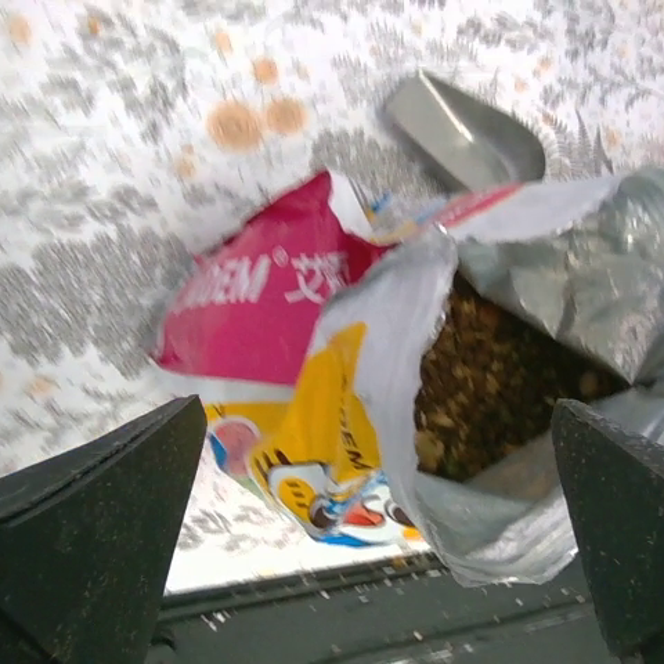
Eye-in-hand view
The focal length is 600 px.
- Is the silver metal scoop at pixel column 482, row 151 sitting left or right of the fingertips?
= right
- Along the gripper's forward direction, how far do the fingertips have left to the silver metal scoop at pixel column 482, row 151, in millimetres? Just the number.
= 382
